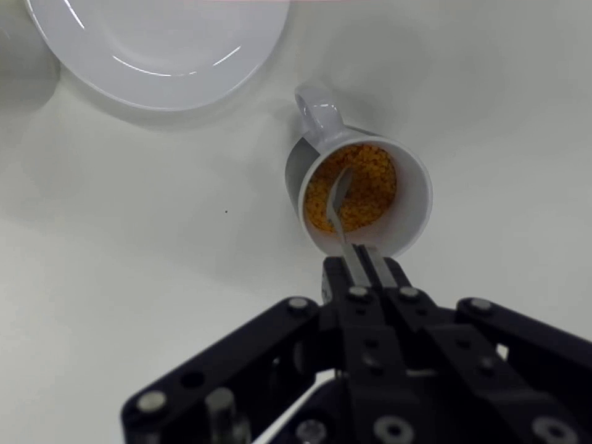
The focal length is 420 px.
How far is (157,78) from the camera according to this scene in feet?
1.063

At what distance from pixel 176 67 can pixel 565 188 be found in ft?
1.199

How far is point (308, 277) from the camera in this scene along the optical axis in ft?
1.320

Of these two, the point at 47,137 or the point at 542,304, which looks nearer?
the point at 47,137

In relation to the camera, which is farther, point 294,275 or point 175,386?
point 294,275

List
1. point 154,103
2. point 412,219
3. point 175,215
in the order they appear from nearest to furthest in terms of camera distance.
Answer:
point 412,219
point 154,103
point 175,215

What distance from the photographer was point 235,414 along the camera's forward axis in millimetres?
88

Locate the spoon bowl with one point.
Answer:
(341, 187)

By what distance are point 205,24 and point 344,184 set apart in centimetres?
16.2

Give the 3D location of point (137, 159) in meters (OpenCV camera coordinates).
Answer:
(-0.133, -0.052, 0.346)

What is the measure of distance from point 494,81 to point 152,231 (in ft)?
1.053

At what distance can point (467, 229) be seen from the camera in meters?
0.408

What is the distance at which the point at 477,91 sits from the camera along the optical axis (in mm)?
367

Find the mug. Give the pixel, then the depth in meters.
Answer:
[410, 197], 0.300 meters

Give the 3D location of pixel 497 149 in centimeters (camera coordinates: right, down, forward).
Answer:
(18.0, -6.5, 38.6)

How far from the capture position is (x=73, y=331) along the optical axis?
0.388 m

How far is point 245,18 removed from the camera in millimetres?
321

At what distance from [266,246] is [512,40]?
0.270 m

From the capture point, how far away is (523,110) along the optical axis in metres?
0.378
